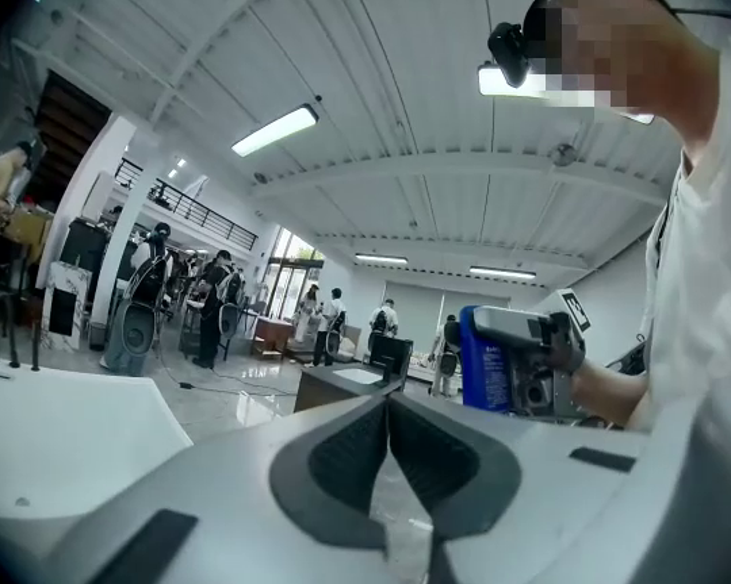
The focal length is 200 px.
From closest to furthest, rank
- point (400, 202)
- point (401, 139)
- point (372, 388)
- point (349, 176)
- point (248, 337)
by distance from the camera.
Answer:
point (372, 388)
point (401, 139)
point (349, 176)
point (400, 202)
point (248, 337)

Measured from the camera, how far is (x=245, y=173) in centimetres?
281.9

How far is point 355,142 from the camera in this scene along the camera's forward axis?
1.885m

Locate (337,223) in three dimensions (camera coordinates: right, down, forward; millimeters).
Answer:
(-566, -1364, 3989)

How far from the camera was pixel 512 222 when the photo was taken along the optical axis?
2.352 m

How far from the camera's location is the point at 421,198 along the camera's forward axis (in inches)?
98.82

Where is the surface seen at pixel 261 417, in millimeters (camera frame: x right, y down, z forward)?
(-1043, 1225, 1752)

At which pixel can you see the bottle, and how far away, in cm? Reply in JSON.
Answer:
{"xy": [489, 368], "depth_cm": 15.4}

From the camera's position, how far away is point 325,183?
242.3 centimetres

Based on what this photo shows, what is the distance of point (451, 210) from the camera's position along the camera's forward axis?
2586mm

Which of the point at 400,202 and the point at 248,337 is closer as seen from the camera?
the point at 400,202

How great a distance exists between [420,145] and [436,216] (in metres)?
1.306

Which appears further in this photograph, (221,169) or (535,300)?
(535,300)

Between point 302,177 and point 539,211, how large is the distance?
3.111 metres

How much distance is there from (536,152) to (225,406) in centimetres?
378.3

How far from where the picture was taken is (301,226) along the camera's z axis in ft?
14.157

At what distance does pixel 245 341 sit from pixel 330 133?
144.12 inches

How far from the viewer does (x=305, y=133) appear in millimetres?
1865
